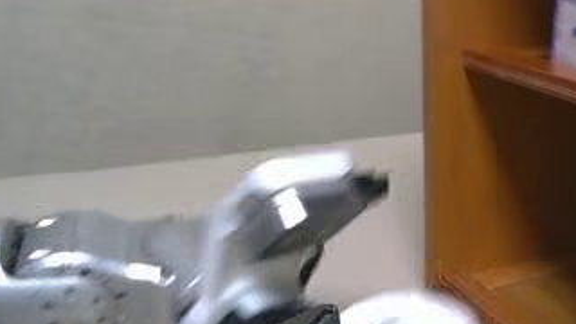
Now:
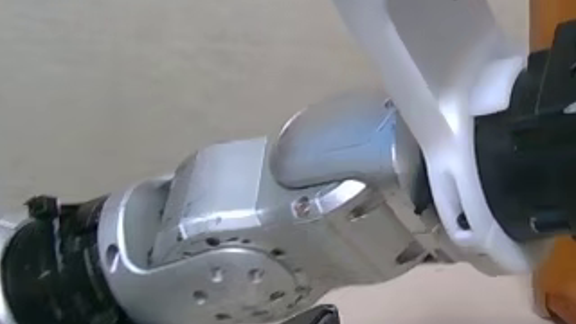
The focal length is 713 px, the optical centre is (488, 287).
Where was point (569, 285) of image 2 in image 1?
[458, 275]
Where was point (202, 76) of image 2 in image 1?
[82, 54]
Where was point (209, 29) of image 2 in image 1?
[90, 5]
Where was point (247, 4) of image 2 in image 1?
out of view
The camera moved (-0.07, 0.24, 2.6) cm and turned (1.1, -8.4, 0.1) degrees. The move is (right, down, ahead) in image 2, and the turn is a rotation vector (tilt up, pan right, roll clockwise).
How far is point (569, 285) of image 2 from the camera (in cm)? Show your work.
Match in image 1: (458, 275)
Lens distortion: small
Corrected for the turn = (458, 275) rotated by (-1.1, 8.4, -0.1) degrees = (563, 289)
Shift in x = 563 − 569 = -6 px, too small to triangulate
Estimated depth ≈ 38.4 cm
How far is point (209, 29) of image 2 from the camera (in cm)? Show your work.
Match in image 1: (90, 5)
Lens distortion: too large to triangulate
Estimated depth ≈ 84.4 cm
